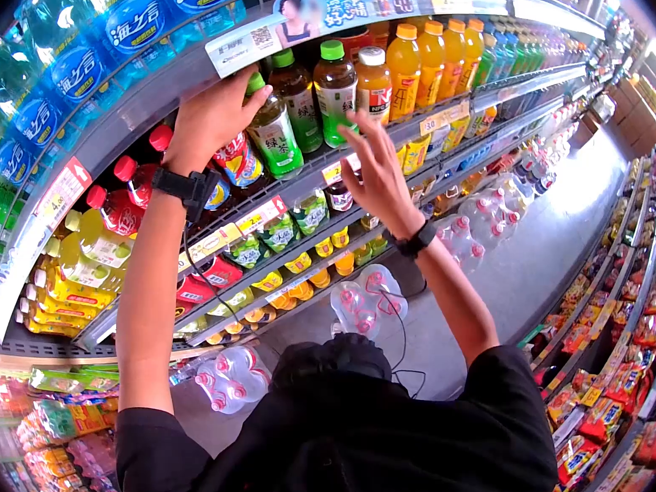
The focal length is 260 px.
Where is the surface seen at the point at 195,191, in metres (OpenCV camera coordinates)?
(-0.135, -0.056, 0.237)

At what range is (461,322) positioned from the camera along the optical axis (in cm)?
33.9

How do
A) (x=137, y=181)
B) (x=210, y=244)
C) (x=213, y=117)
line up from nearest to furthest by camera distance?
(x=213, y=117)
(x=137, y=181)
(x=210, y=244)

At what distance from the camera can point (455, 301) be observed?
33.6cm

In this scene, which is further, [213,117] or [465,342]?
[465,342]

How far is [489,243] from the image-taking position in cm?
133.2

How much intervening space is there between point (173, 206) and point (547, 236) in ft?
7.27

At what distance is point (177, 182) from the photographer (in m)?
0.22

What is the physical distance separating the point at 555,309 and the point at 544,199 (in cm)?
100.9

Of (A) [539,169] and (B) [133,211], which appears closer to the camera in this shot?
(B) [133,211]

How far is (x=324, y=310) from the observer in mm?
1402

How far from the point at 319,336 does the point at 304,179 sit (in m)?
1.27

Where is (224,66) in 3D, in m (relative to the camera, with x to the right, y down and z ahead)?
(-0.096, -0.167, 0.184)

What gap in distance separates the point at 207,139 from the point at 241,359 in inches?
50.15

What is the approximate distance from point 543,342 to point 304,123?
1653 millimetres

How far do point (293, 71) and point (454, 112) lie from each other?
1.308 feet

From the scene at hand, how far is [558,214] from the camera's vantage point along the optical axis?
63.03 inches

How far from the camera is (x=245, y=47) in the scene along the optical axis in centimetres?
17.9

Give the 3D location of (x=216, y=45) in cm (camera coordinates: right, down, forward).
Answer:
(-10.1, -18.2, 16.5)

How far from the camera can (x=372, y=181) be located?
12.91 inches

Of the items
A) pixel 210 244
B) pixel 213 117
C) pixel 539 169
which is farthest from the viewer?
pixel 539 169

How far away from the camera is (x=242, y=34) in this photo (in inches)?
6.67
